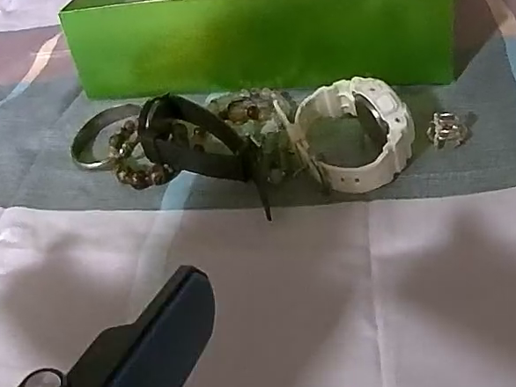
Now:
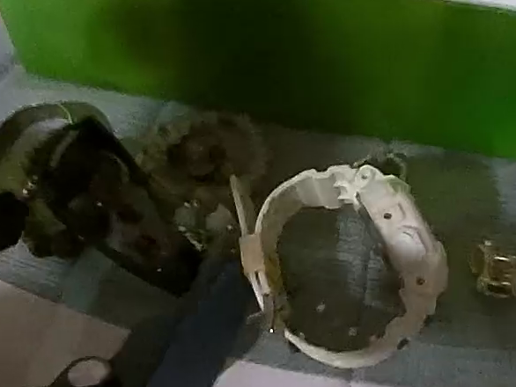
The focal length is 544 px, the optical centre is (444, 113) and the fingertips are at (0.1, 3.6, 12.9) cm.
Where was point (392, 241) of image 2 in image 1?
[377, 101]
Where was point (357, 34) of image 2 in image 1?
[330, 19]
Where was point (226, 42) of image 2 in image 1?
[251, 37]
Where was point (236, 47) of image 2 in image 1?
[257, 40]
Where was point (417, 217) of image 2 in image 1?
[389, 90]
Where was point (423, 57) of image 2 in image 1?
[374, 25]
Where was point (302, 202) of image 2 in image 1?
[318, 112]
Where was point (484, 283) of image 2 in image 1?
[439, 135]
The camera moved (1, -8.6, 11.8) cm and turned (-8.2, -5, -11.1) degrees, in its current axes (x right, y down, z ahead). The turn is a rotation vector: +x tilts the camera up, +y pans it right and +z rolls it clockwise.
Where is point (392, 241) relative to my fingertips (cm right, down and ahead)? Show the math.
Match in image 1: (377, 101)
Lens distortion: small
With the camera's turn undone = (377, 101) rotated by (8.2, 5, 11.1) degrees = (435, 15)
Shift in y = 15 − 241 = -226 px
Pixels from centre = 15 − 113 = -98 px
Depth = (focal length × move down − pixels from centre × move ahead) ÷ shift = (544 × (-8.6) − (-98) × 11.8) ÷ (-226) = (-4678.4 − (-1156.4)) ÷ (-226) = -3522 ÷ (-226) = 15.6 cm
Right of the camera = (x − centre x) × depth ÷ focal length = (392 − 444) × 15.6 ÷ 544 = -1.5 cm
Down from the camera = (y − centre y) × depth ÷ focal length = (241 − 113) × 15.6 ÷ 544 = 3.7 cm
From the fingertips = (right, down, depth) − fingertips = (-1.5, 3.7, 15.6) − (0.1, 3.6, 12.9) = (-1.6, 0.1, 2.7) cm
Between the fingers? no
